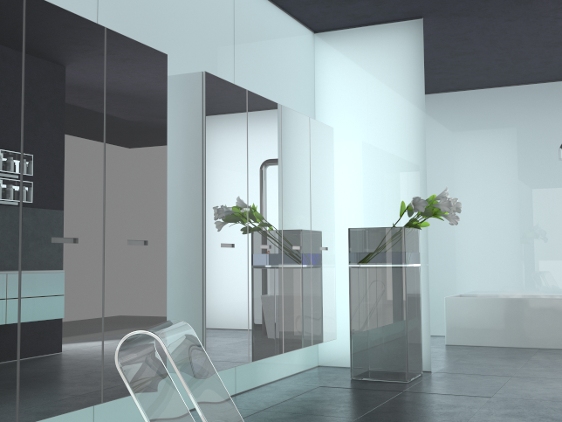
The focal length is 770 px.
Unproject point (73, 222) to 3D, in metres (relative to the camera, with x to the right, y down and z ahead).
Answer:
(-1.15, 0.06, 4.28)

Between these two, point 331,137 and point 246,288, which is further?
point 331,137

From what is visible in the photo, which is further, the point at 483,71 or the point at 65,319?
the point at 483,71

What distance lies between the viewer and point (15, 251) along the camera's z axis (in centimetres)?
386

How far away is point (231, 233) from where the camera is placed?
5.99 meters

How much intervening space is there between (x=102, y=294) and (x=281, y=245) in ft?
8.46

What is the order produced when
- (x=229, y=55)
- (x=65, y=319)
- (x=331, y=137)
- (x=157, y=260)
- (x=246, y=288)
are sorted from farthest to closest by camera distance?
(x=331, y=137) > (x=229, y=55) > (x=246, y=288) > (x=157, y=260) > (x=65, y=319)

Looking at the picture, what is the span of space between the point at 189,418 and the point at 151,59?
2.36m

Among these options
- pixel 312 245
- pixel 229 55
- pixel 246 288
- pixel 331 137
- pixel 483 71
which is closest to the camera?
pixel 246 288

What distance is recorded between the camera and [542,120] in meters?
11.5

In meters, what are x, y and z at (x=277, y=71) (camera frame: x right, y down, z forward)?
(-0.04, -1.43, 7.88)

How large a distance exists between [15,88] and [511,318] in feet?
26.6

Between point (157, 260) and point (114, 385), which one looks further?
point (157, 260)

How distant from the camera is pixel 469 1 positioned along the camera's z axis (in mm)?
7868

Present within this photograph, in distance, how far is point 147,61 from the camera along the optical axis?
5.00 metres

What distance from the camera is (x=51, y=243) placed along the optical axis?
4112mm

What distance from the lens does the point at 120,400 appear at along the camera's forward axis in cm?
528

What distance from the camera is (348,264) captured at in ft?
25.3

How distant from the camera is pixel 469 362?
8.89m

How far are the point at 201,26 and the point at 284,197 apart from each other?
65.6 inches

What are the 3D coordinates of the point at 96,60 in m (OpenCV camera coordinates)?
(-1.08, -0.88, 4.51)

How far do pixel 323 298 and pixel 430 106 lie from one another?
545cm

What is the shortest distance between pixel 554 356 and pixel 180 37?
6043 mm
